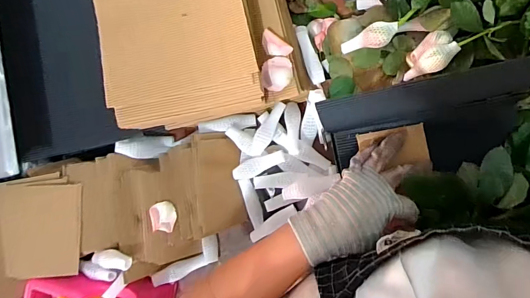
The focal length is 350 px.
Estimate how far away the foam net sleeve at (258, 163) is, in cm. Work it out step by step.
Endpoints: (233, 177), (283, 151)
True span ≈ 8.8 cm
Span in pixels = √((283 - 233)² + (177 - 151)²) = 56 px
Distance from the camera = focal length · true span / span in pixels = 350 · 8.8 / 56 = 55.0 cm
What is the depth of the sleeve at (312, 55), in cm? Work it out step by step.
Endpoints: (298, 25), (320, 84)
True span ≈ 10.1 cm
Span in pixels = √((320 - 298)² + (84 - 25)²) = 63 px
Distance from the camera = focal length · true span / span in pixels = 350 · 10.1 / 63 = 56.1 cm
